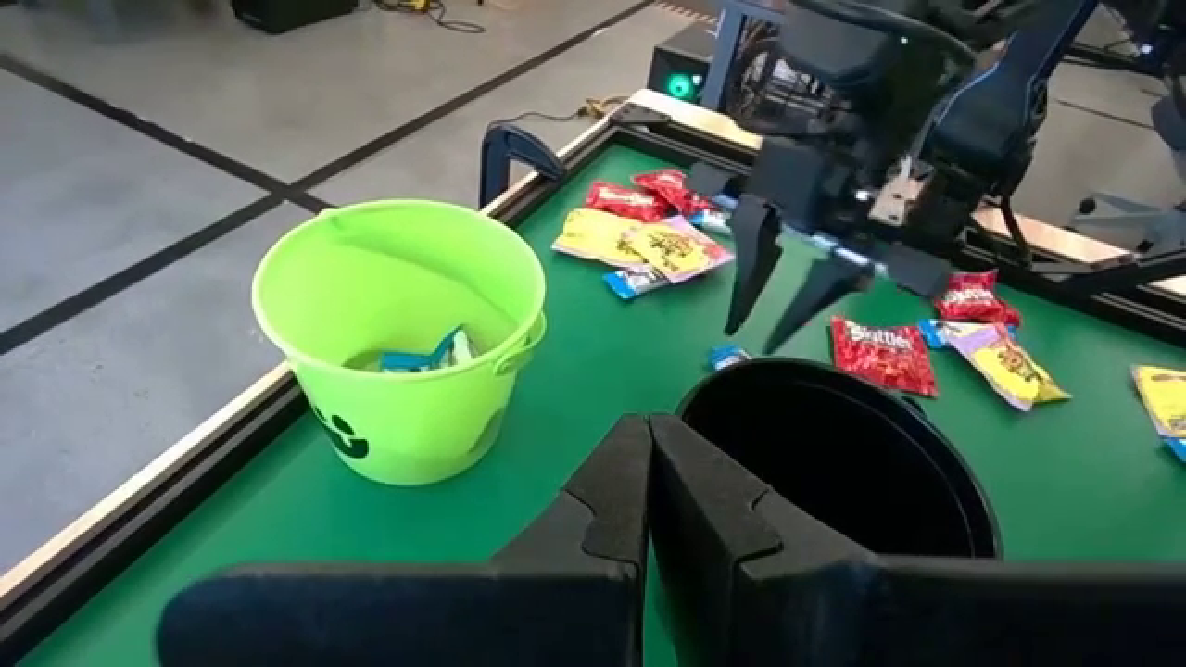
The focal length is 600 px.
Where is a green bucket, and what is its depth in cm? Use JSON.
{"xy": [390, 271], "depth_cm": 38.4}
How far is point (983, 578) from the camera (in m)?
0.04
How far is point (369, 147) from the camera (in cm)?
231.8
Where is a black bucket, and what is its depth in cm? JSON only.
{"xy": [875, 475], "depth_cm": 31.6}
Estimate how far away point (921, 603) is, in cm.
3.5
